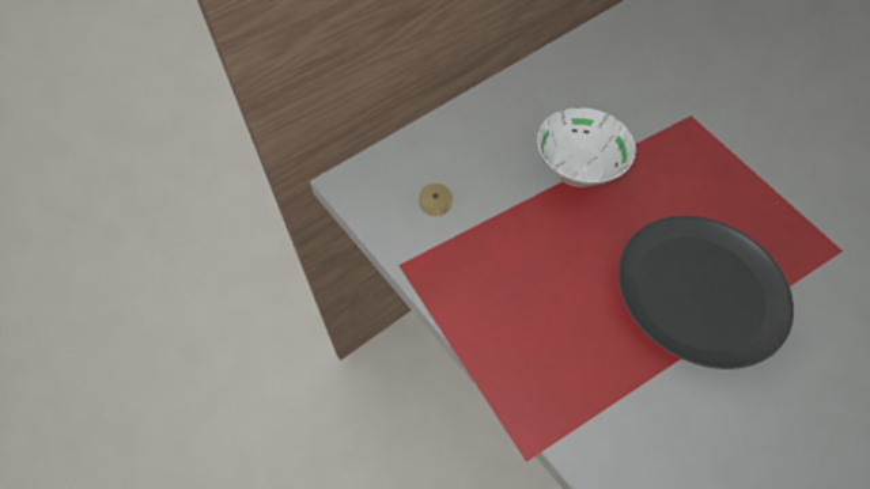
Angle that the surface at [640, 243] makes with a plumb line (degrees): 64 deg
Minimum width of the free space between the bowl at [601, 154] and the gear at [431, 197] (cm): 11 centimetres
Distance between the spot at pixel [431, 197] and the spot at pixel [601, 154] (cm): 21 centimetres
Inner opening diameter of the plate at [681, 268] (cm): 17 centimetres
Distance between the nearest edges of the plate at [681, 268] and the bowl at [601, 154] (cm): 6 centimetres
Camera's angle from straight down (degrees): 31 deg
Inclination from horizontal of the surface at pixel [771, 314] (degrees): 21 deg
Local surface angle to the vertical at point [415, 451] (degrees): 90 deg
